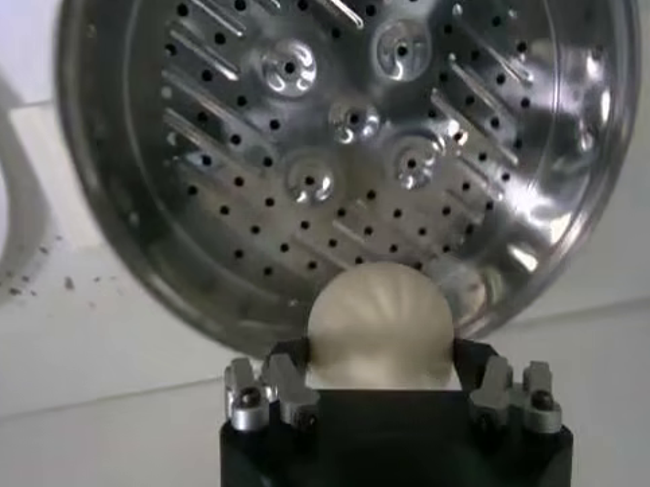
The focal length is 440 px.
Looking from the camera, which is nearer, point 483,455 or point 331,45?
point 483,455

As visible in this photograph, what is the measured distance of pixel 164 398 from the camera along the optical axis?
1.763 feet

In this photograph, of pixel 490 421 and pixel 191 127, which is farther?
pixel 191 127

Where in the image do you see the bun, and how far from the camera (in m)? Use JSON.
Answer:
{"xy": [380, 318], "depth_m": 0.220}

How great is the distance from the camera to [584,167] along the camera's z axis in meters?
0.256

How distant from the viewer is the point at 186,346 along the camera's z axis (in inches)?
20.65

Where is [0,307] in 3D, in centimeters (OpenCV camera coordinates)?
(-34.3, 6.8, 49.3)

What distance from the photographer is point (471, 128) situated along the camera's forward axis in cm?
30.2

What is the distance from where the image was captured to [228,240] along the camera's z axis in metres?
0.322

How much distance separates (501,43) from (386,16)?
7.9 cm

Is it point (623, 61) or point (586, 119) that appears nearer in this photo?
point (623, 61)

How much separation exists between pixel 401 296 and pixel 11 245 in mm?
431

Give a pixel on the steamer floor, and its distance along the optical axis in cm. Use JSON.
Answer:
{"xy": [342, 143], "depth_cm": 30.3}

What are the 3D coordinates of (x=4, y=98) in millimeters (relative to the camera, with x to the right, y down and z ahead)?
(-284, -129, 414)

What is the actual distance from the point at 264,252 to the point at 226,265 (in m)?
0.029

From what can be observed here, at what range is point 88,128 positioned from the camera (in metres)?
0.232

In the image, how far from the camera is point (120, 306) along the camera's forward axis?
500 mm

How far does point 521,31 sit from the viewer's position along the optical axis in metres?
0.278

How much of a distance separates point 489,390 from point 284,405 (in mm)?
73
